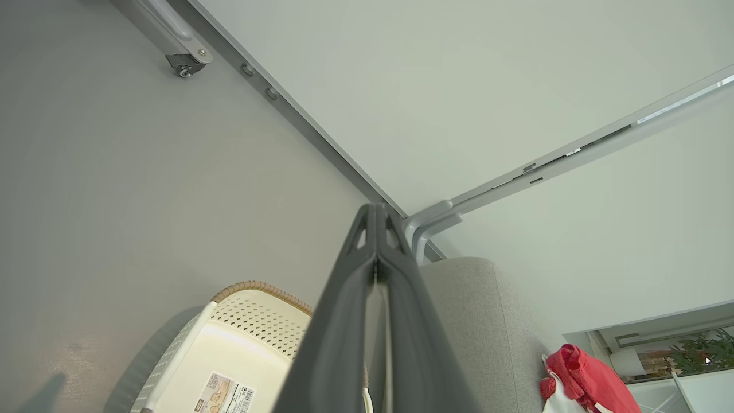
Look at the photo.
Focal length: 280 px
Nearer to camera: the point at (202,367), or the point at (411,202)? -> the point at (202,367)
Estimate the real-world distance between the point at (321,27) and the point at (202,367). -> 69.9 centimeters
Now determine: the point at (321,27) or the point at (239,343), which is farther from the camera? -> the point at (321,27)
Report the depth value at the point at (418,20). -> 58.9 centimeters
